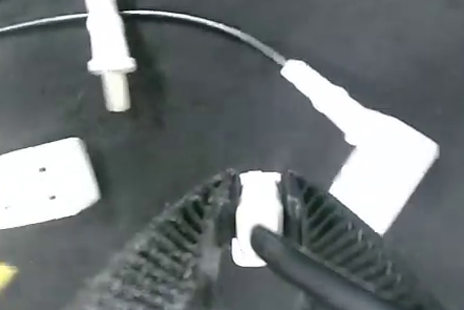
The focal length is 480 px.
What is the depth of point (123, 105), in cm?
18.9
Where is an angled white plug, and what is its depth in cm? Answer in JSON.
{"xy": [380, 163], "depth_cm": 16.8}
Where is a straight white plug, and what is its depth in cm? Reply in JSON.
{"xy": [102, 38], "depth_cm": 18.0}
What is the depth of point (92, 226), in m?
0.21
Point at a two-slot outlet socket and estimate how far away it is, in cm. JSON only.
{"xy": [27, 185], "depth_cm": 19.6}
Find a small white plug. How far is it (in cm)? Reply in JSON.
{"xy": [259, 206], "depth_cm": 12.0}
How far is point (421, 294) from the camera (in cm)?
8.8
